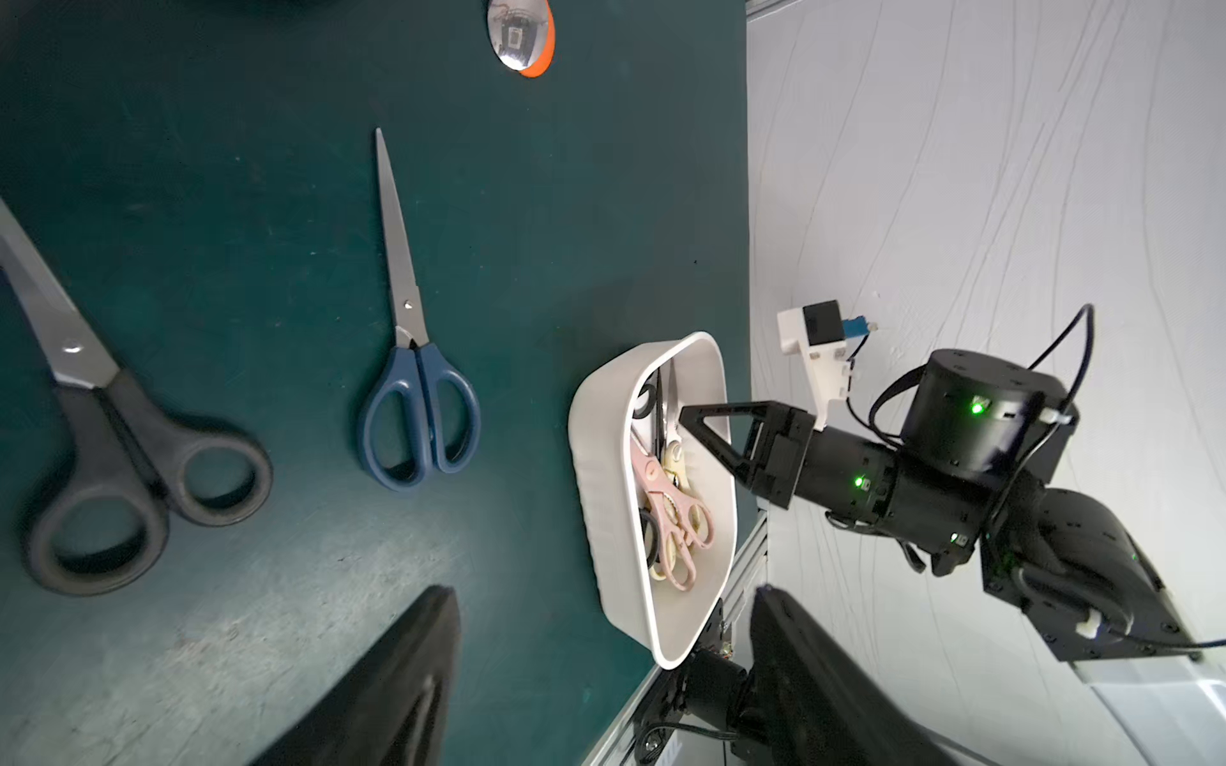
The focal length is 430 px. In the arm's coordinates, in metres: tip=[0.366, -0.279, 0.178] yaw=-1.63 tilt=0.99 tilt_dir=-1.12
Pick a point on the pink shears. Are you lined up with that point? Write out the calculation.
Pink shears: pixel (656, 495)
Where the gripper would land, going straight down: (316, 478)
Error right in the image ≈ 0.259 m
Error up in the image ≈ -0.069 m
Image right, in the arm's axes = (cos(yaw), sin(yaw)) = (cos(-1.63), sin(-1.63)) = (-0.059, -0.998)
Image up, in the arm's axes = (-sin(yaw), cos(yaw)) = (0.998, -0.059)
Move = error right × image right + error up × image up = 0.259 × (-0.059, -0.998) + (-0.069) × (0.998, -0.059) = (-0.084, -0.254) m
Goal = tip + move = (0.366, -0.279) + (-0.084, -0.254) = (0.282, -0.533) m
Length of the move = √((-0.084)² + (-0.254)²) = 0.268 m
Lined up (within 0.02 m)? 0.268 ≥ 0.02, so no
